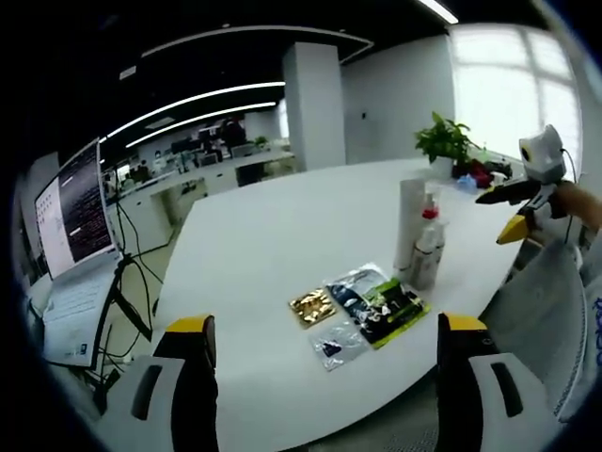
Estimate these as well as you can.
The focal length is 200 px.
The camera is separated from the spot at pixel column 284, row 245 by 49 centimetres.
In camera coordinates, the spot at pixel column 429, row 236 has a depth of 27 centimetres.
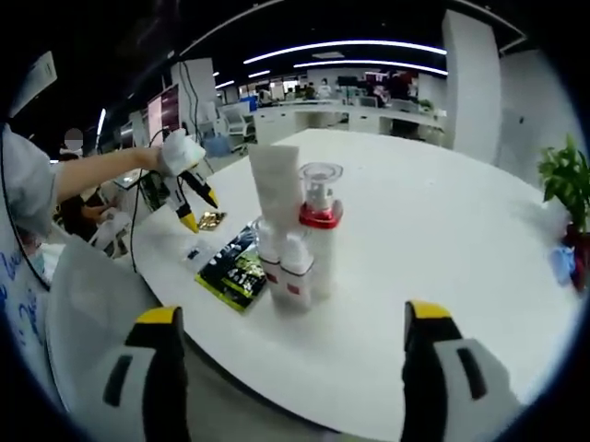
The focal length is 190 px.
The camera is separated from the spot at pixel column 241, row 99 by 316 centimetres.
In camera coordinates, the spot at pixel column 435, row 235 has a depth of 30 centimetres.
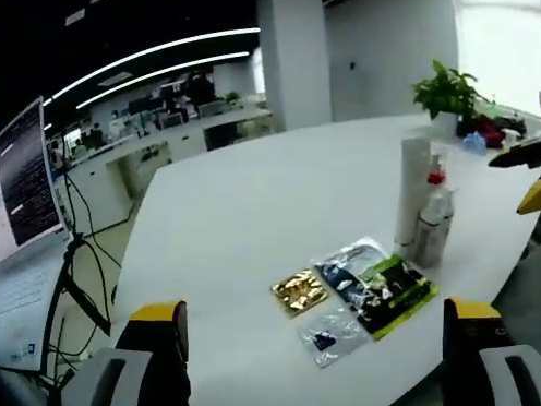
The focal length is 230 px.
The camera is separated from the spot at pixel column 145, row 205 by 68 centimetres.
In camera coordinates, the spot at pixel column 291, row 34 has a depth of 219 centimetres.
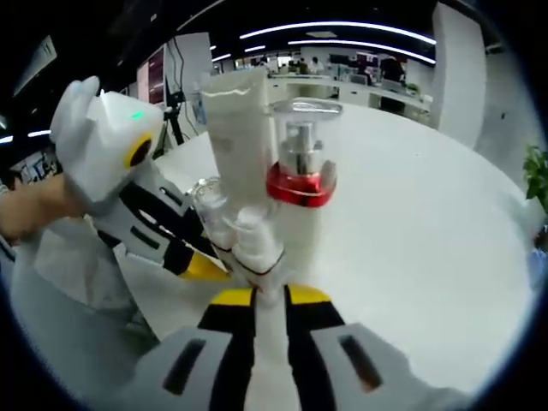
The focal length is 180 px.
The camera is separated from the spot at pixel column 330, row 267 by 19 centimetres.
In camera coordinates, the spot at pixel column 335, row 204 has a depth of 26 centimetres.
